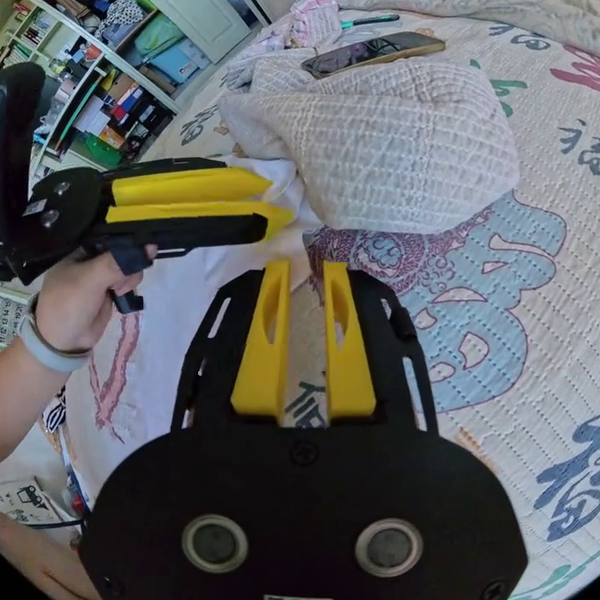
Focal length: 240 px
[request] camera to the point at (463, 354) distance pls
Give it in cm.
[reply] 11.6 cm.
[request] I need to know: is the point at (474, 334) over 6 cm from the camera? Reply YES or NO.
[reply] YES.
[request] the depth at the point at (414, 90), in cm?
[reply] 9.9 cm.
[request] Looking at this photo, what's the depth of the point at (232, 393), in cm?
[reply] 6.6 cm.
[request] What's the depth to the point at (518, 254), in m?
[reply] 0.106 m.
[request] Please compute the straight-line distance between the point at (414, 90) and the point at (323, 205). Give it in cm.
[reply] 9.7 cm.
